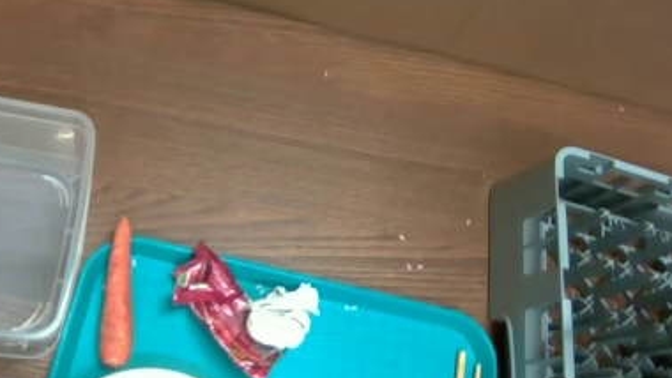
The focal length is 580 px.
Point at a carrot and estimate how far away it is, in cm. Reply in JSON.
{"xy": [117, 327], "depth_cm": 48.2}
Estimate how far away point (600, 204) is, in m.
0.65
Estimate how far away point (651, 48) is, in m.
0.68
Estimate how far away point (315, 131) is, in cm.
64.0
